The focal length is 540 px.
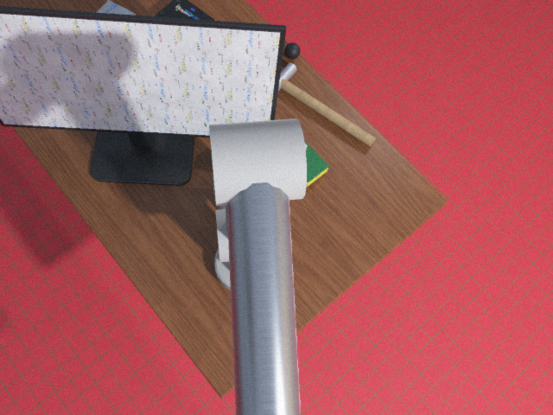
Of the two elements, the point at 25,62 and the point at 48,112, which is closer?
the point at 25,62

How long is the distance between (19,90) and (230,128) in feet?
2.031

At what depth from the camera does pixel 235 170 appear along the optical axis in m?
0.573

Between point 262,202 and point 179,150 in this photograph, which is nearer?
point 262,202

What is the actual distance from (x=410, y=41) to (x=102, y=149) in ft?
5.602

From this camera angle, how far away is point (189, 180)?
1.205 meters

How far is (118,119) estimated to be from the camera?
1102 millimetres

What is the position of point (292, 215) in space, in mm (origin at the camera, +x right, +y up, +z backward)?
(35, -18, -1193)

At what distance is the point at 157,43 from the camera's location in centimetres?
88.6

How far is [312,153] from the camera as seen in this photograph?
122.6 centimetres

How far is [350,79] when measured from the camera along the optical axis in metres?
2.346

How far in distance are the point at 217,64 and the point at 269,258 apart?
47.5 centimetres

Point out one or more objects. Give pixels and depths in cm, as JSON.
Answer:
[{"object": "ball", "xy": [292, 50], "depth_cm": 132.4}, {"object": "hammer", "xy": [321, 106], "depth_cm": 127.9}, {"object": "monitor", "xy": [136, 83], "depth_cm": 98.7}]

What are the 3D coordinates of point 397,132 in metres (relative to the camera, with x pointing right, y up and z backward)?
(0.502, 0.312, -2.258)

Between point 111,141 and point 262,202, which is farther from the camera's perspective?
point 111,141

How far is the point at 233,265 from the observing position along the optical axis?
589mm

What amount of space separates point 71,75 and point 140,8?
0.498 metres

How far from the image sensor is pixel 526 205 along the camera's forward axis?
217.0 cm
